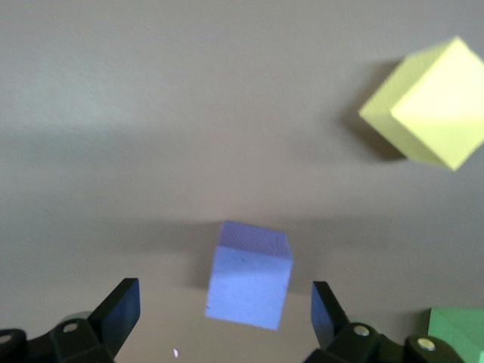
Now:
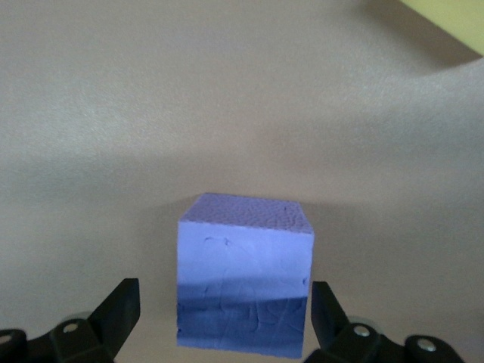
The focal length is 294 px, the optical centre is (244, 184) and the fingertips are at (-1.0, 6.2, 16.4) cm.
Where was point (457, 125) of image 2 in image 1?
[385, 197]
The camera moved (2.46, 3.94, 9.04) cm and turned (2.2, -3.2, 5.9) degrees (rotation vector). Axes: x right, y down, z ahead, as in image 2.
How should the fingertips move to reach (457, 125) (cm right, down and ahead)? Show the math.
In image 1: (385, 197)
Lens distortion: small
With the camera's turn undone = (385, 197) rotated by (-2.2, 3.2, -5.9) degrees = (407, 193)
Shift in y = 193 − 125 = 68 px
Pixels from centre = 193 − 184 = 9 px
Depth = (focal length × move down − pixels from centre × move ahead) ÷ shift = (294 × 3.94 − 9 × 9.04) ÷ 68 = (1158.36 − 81.36) ÷ 68 = 1077 ÷ 68 = 15.8 cm
Right of the camera ≈ 11.6 cm
Down from the camera ≈ -3.2 cm
Offset = (right, down, depth) − fingertips = (11.6, -3.2, 15.8) − (-1.0, 6.2, 16.4) = (12.6, -9.4, -0.6) cm
If I closed now, would that point be between the fingertips? no
